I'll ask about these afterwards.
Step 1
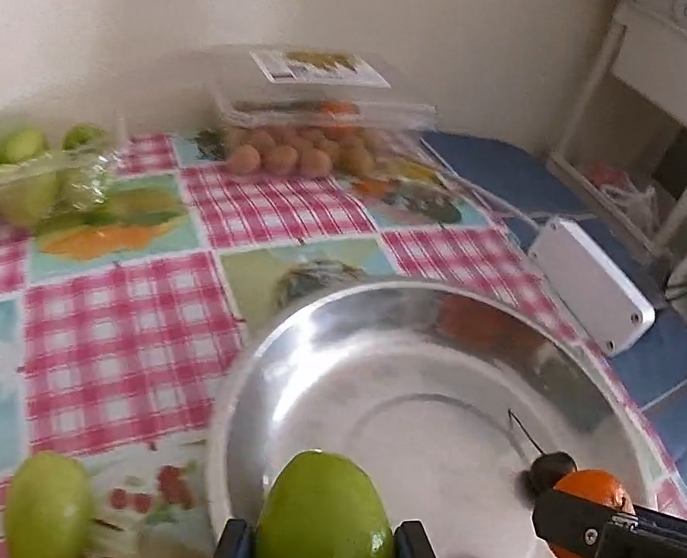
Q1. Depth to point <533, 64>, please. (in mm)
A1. 548 millimeters

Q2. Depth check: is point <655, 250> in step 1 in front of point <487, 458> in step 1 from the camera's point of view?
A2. no

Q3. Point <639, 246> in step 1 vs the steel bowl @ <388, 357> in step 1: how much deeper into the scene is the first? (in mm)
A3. 251 millimeters

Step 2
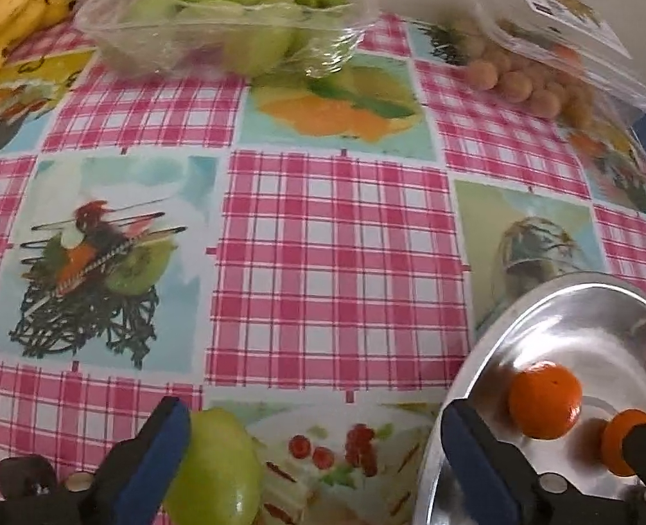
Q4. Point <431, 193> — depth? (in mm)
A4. 214 millimeters

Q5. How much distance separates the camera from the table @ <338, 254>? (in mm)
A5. 189 millimeters

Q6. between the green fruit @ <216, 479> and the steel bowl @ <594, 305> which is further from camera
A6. the steel bowl

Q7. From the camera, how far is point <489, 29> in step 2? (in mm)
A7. 206 millimeters

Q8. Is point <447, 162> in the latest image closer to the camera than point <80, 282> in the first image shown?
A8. yes

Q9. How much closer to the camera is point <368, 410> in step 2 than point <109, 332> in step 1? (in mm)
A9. 81 millimeters

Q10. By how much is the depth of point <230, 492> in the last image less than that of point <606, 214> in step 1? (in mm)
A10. 443 millimeters

